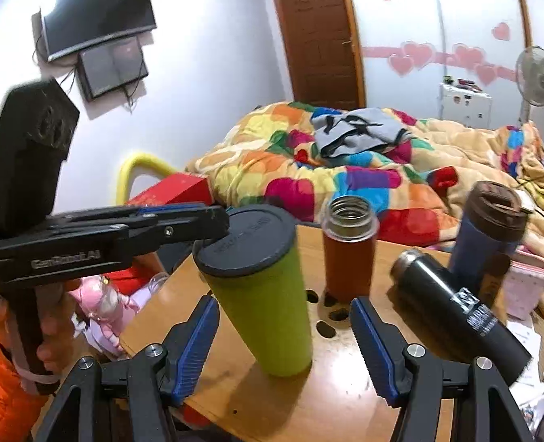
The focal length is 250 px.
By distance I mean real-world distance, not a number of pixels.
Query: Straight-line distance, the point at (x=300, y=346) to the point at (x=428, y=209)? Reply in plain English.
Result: Estimated: 47 cm.
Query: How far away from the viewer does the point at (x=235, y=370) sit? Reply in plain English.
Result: Maybe 25 cm.
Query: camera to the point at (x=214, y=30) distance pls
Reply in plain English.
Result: Maybe 158 cm.
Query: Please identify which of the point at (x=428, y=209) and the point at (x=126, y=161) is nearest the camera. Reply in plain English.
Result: The point at (x=428, y=209), I think.
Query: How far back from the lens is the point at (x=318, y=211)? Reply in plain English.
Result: 60 cm or so.
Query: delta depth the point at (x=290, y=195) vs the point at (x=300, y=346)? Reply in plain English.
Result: 43 cm farther.
